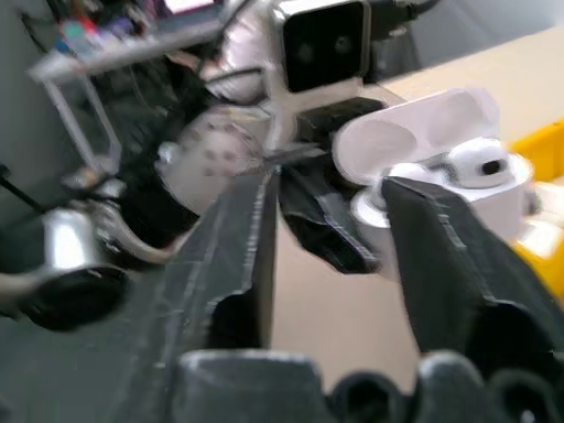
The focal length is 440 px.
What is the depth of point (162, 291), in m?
0.061
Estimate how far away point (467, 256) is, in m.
0.067
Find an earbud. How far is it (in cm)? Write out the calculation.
Position in the image: (478, 163)
Opposite edges: (448, 170), (508, 158)
Size in the image = √((508 - 448)² + (170 - 158)²) = 61 px
Actual size ≈ 1.9 cm
Depth = focal length × actual size / size in the image = 440 × 1.9 / 61 = 13.7 cm
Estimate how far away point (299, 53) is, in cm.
19.8
